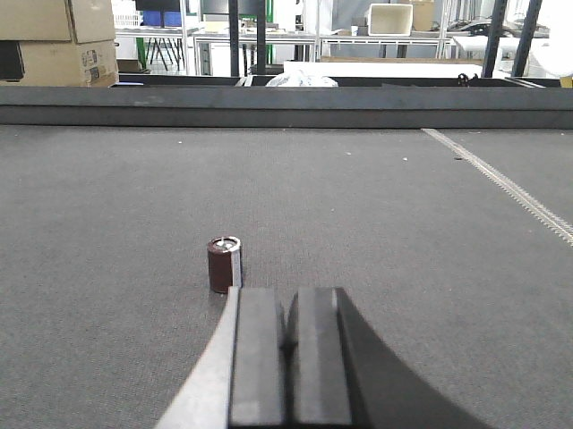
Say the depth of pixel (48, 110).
About 893 millimetres.
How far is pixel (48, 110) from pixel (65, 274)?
About 607 millimetres.
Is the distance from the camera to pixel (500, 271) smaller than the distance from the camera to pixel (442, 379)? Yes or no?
No.
